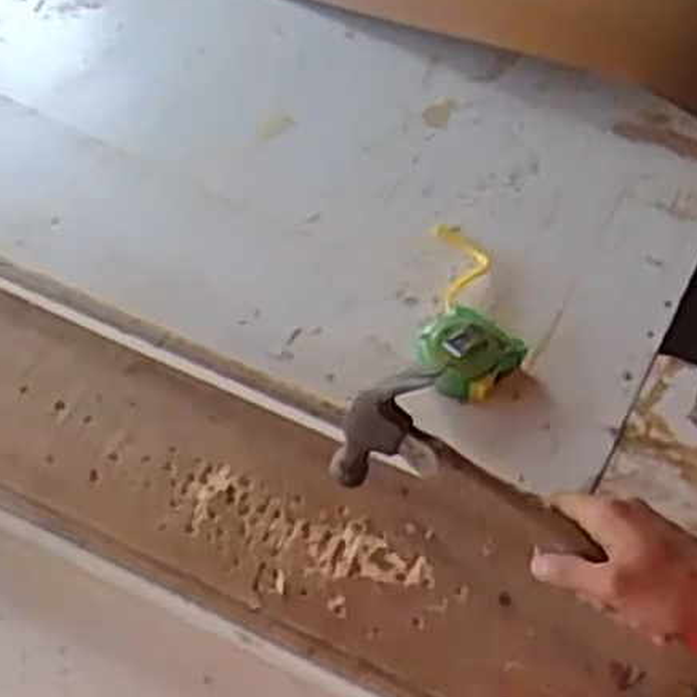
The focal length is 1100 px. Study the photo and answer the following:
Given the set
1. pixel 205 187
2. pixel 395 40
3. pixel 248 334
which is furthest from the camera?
pixel 395 40

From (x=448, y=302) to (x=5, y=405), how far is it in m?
0.36

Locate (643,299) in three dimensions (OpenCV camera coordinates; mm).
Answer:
(250, -41, 923)

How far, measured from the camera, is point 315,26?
3.765ft

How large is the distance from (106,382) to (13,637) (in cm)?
20.2

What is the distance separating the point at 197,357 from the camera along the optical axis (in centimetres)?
85.9

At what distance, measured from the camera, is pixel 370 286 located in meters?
0.93

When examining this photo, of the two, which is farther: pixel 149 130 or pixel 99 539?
pixel 149 130

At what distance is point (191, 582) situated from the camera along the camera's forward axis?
73.1cm

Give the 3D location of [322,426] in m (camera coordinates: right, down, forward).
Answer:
(-0.019, 0.058, 0.814)

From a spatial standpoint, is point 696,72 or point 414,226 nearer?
point 414,226

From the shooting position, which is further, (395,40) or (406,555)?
(395,40)

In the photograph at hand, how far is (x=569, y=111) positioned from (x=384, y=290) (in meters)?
0.28

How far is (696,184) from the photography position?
100.4 centimetres

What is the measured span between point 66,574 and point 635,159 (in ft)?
2.03

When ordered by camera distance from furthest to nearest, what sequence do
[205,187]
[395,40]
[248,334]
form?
[395,40]
[205,187]
[248,334]

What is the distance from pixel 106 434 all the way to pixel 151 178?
0.942 ft

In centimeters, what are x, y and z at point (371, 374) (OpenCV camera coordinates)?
(1.9, 2.2, 88.4)

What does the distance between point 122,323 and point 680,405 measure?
44.5 centimetres

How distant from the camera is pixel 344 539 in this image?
772 mm

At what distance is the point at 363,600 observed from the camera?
74.6 cm

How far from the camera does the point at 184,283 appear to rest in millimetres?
938

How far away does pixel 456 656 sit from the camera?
718mm
